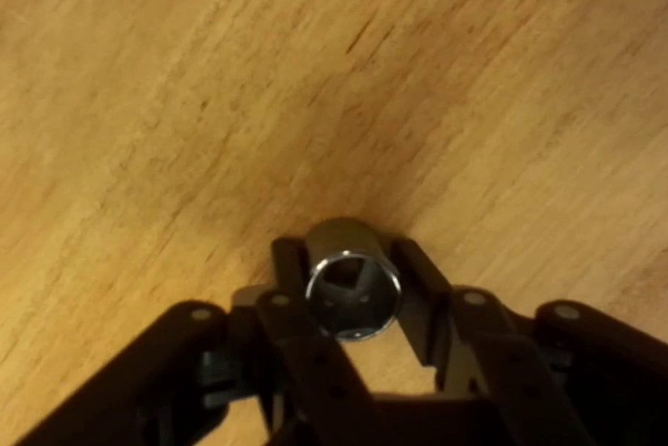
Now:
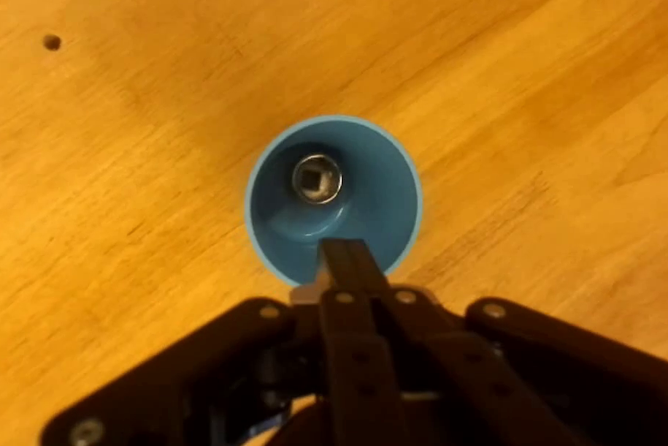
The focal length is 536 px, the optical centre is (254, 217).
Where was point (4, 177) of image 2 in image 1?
[66, 17]
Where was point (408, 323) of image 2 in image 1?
on the gripper
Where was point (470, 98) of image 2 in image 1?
out of view
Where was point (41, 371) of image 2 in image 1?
hidden
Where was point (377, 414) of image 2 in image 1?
on the gripper
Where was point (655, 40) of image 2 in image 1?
out of view
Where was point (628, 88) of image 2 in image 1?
out of view
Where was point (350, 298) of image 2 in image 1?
on the gripper
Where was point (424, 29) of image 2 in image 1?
out of view
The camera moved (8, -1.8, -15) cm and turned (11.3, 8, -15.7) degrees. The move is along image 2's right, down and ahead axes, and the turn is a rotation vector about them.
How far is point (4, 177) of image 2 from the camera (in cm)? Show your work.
Match in image 1: (66, 17)
Lens distortion: small
With the camera's turn undone = (66, 17) rotated by (-11.3, -8, 15.7) degrees = (41, 70)
Disparity in y = 70 - 177 = -107 px
Pixels from centre = 70 - 217 = -147 px
Depth = (focal length * move down - pixels from centre * move ahead) / disparity = (536 * (-1.8) - (-147) * (-15)) / (-107) = (-964.8 - 2205) / (-107) = -3169.8 / (-107) = 29.6 cm
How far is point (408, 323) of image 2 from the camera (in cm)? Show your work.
Match in image 1: it moves with the camera, so can't triangulate
Depth by eye ~ 11.7 cm
